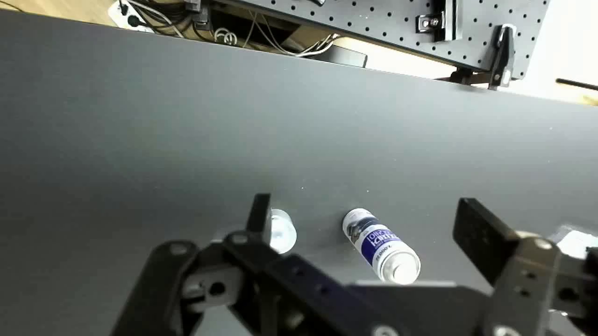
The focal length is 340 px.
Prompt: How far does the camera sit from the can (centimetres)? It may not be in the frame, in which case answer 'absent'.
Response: roughly 48.9cm

